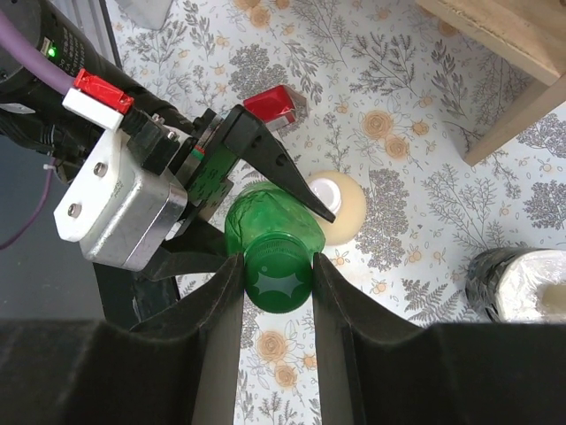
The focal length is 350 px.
Query: Distance of point (221, 336) from the lens? Answer in a sentence.
Result: Point (221, 336) sits 7.3 centimetres from the camera.
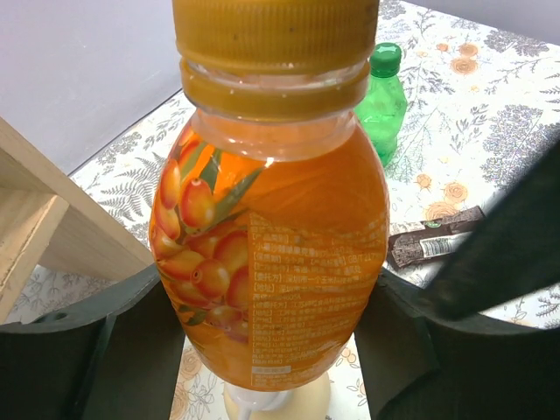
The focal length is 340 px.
Query: Distance of point (114, 32) from the lens? Answer in a sentence.
Result: Point (114, 32) sits 49.9 centimetres from the camera.
